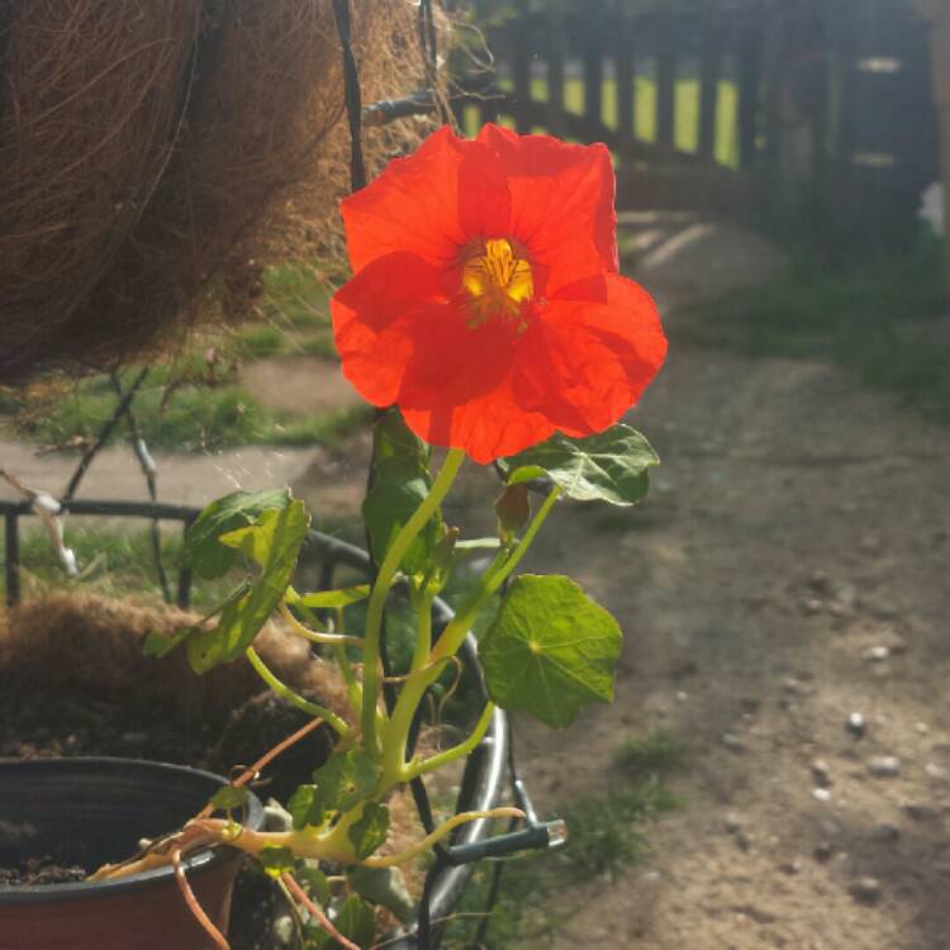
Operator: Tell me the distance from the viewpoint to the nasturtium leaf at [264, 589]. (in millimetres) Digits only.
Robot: 431
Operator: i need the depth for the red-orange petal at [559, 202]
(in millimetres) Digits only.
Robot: 410
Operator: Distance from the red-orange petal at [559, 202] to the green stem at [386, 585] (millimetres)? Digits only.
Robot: 81
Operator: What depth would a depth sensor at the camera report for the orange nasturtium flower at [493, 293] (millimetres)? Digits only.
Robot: 408
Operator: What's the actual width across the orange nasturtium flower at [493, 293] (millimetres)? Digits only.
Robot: 56
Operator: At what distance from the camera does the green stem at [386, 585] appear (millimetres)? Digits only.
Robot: 441
